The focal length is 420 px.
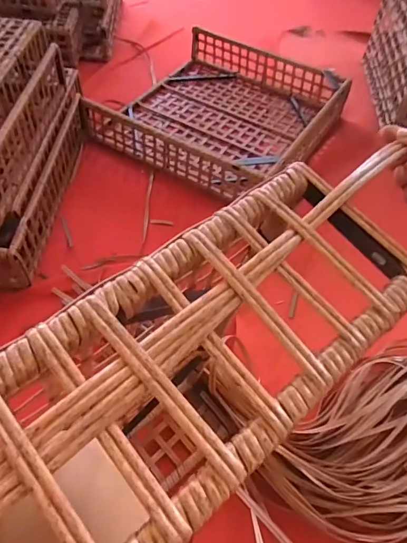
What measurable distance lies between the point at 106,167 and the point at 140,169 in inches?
4.21

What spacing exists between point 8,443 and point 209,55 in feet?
5.568

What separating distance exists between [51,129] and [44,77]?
128 mm

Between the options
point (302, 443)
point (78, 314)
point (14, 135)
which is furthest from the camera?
point (14, 135)

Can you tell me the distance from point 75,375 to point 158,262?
0.085m

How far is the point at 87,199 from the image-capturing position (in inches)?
47.28

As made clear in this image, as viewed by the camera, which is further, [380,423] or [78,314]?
[380,423]

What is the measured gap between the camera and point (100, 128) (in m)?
1.288

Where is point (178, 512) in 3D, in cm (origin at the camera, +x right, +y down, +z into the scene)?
(-1.2, 11.6, 20.3)

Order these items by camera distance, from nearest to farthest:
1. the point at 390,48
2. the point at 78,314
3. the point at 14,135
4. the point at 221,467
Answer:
1. the point at 221,467
2. the point at 78,314
3. the point at 14,135
4. the point at 390,48

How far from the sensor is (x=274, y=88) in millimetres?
1580

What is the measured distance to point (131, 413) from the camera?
0.221m

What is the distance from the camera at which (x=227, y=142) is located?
137.5 cm

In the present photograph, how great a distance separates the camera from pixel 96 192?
1228 millimetres

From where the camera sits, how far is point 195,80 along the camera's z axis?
1.593m

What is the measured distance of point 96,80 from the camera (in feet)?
5.013

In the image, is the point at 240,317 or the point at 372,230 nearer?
the point at 372,230

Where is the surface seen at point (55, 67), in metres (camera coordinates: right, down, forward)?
(-0.395, -0.542, 1.121)

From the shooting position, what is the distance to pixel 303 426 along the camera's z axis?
0.838 metres

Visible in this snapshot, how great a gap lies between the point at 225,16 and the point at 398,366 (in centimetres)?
174.5

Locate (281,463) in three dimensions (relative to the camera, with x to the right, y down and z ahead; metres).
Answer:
(0.140, 0.346, 0.761)

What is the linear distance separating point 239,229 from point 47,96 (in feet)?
3.296

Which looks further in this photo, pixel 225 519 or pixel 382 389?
pixel 382 389
